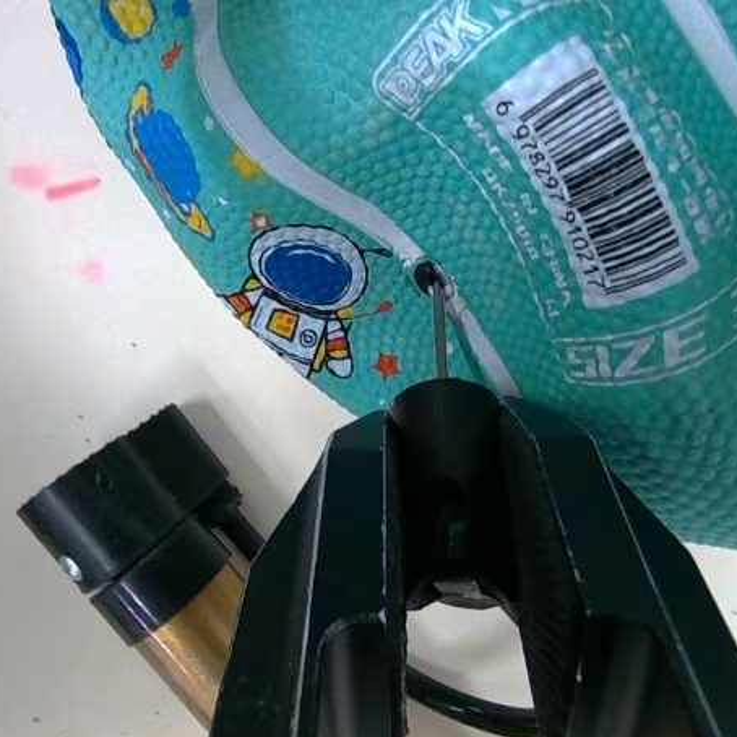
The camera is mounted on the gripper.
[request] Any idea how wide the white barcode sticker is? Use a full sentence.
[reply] A grasp on the white barcode sticker requires a jaw opening of about 1.4 centimetres.
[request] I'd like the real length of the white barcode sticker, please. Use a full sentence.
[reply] The longest side of the white barcode sticker is approximately 3.3 centimetres.
